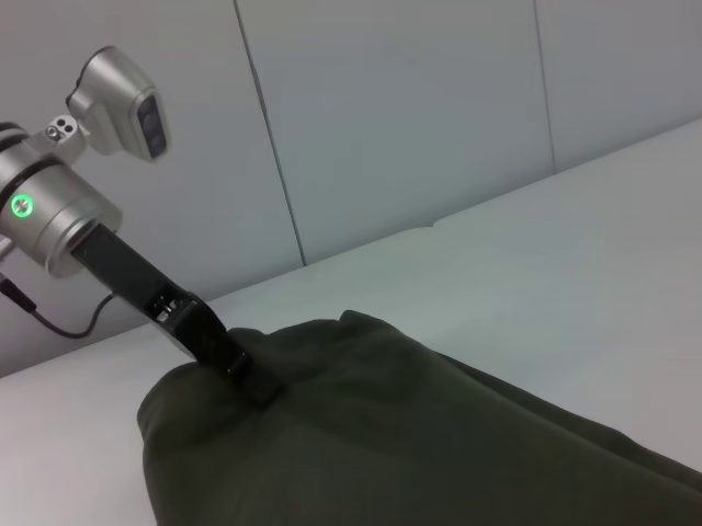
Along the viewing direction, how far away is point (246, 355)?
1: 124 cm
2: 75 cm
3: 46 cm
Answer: 3
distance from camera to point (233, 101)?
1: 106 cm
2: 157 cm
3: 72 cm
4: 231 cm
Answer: 3
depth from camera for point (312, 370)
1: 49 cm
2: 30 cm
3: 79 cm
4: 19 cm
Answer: 1
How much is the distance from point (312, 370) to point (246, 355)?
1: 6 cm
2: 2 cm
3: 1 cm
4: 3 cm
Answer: 1
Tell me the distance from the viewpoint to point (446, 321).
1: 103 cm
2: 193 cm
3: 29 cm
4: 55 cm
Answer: 4
